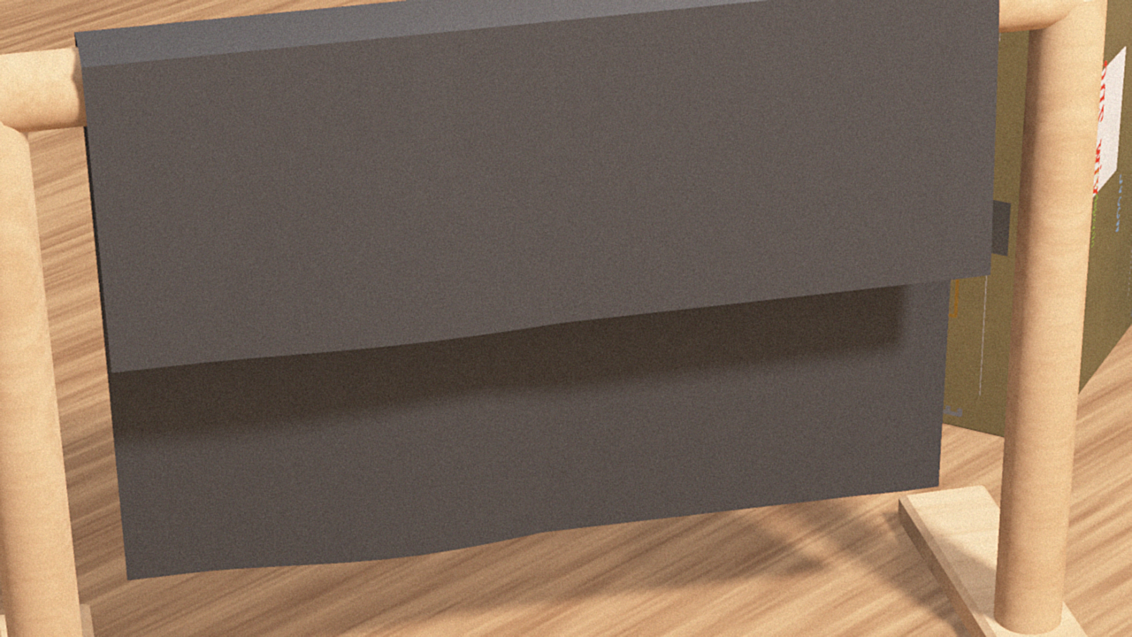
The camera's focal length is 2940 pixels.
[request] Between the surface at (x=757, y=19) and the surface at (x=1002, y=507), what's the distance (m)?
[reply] 0.191 meters
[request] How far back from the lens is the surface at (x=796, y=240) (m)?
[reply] 0.812 meters
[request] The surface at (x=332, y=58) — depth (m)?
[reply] 0.761 meters
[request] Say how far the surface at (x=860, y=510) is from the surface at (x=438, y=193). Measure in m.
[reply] 0.264 meters
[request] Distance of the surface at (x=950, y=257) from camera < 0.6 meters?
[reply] no
